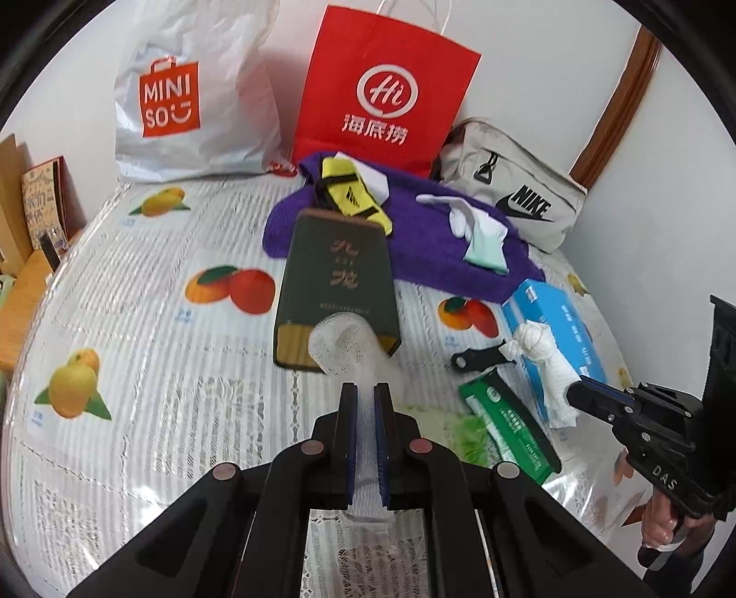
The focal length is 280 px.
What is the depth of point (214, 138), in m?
0.25
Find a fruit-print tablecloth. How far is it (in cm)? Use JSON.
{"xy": [137, 345], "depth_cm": 17.1}
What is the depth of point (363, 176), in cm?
32.7
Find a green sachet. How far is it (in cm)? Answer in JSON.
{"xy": [506, 418], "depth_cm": 22.4}
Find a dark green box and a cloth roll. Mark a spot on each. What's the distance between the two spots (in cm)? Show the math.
Dark green box: at (338, 281), depth ≈ 18.4 cm
Cloth roll: at (546, 368), depth ≈ 16.6 cm
Difference in the image plane ≈ 15.6 cm
Depth difference = 18.4 - 16.6 = 1.8 cm
Straight-line distance = √(difference in the image plane² + depth difference²) = √(15.6² + 1.8²) = 15.7 cm
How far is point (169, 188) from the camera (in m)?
0.28
